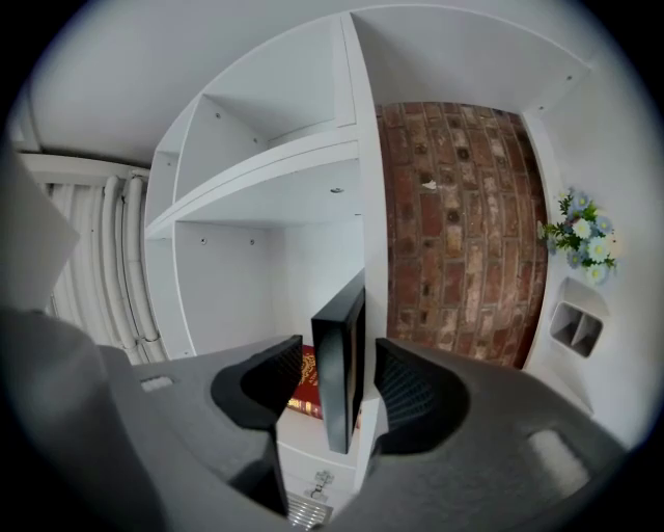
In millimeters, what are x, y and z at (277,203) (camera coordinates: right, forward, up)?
(-79, 205, 85)

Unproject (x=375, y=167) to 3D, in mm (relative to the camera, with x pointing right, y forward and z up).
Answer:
(30, 102, 70)

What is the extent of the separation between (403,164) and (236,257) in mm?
491

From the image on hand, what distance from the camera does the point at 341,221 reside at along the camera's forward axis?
14.24 inches

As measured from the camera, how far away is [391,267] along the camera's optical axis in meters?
0.40

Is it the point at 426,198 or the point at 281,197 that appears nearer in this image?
the point at 281,197

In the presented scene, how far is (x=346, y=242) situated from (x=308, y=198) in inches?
7.43

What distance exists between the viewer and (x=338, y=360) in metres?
0.08

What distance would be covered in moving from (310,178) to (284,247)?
310mm

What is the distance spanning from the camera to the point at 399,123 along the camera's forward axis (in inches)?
13.60

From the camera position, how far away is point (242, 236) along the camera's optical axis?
0.36 meters

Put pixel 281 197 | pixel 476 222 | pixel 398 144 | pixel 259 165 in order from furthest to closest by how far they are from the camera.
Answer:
1. pixel 398 144
2. pixel 476 222
3. pixel 281 197
4. pixel 259 165

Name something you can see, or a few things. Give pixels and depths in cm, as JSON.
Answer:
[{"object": "brick wall", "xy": [457, 218], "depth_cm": 33.7}]

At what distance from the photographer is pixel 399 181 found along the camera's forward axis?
14.63 inches

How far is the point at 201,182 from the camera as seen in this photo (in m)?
0.24

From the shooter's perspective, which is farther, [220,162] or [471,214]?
[471,214]

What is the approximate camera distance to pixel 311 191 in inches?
6.79

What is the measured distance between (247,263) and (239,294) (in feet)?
0.27
